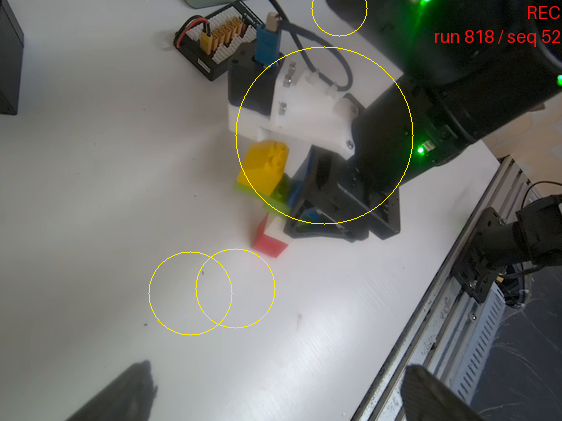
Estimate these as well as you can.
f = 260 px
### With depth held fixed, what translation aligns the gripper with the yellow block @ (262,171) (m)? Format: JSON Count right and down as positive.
{"right_m": -0.013, "down_m": -0.030}

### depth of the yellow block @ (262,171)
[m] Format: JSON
{"answer_m": 0.220}

